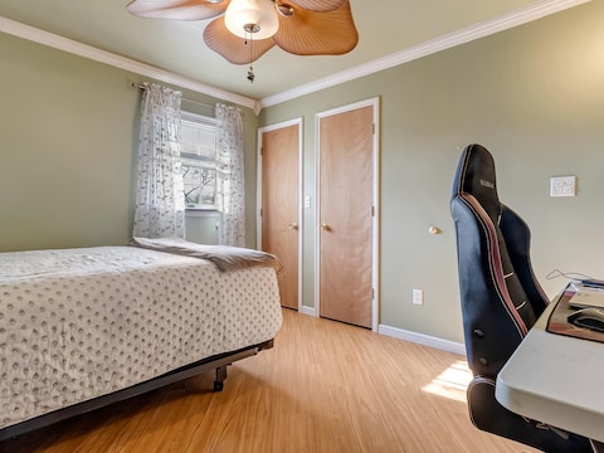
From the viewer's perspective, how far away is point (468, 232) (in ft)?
2.98

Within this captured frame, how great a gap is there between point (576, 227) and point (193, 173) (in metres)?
3.28

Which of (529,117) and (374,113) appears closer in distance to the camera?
(529,117)

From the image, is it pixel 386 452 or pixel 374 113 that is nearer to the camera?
pixel 386 452

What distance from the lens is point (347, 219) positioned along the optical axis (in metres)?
3.27

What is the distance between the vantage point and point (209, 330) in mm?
1849

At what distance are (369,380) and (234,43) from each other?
7.22ft

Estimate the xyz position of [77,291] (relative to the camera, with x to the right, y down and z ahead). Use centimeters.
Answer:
(-96, 28, 145)

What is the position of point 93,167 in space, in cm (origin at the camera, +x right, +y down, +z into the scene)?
(-177, -50, 287)

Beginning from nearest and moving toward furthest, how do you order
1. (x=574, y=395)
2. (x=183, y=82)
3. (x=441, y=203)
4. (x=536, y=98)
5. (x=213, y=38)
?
(x=574, y=395) → (x=213, y=38) → (x=536, y=98) → (x=441, y=203) → (x=183, y=82)

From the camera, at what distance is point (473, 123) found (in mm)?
2491

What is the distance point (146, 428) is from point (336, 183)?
8.12 ft

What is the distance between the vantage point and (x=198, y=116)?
3.54 meters

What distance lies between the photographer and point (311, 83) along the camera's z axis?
350 centimetres

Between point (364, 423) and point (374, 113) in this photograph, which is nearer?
point (364, 423)

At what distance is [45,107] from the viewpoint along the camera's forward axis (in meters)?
2.62

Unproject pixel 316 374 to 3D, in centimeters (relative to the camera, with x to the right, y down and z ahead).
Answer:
(10, 98, 223)

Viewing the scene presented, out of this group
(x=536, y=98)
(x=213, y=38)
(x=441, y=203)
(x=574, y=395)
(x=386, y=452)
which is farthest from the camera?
(x=441, y=203)

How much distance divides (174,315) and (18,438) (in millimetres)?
861

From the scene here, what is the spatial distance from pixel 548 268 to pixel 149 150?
3.30 m

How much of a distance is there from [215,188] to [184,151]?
49cm

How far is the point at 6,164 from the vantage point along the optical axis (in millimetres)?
2471

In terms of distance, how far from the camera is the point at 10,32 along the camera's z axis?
2459 mm
